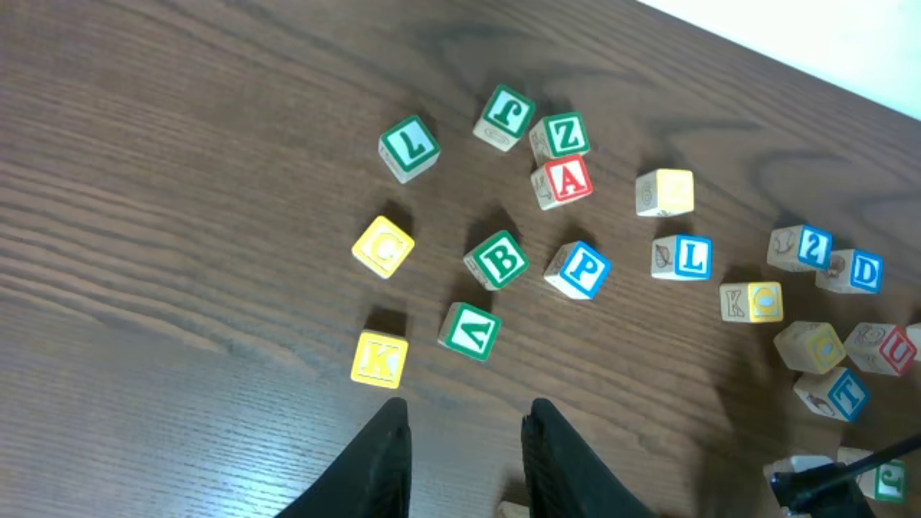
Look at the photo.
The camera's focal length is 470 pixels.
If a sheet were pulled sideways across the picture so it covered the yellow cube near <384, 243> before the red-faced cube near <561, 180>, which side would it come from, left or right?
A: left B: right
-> A
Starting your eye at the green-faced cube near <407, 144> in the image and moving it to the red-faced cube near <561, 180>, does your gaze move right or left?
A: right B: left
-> A
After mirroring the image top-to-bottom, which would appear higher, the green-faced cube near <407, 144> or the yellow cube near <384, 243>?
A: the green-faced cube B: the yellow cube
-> B
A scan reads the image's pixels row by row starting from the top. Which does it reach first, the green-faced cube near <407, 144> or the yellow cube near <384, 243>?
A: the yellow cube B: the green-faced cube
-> B
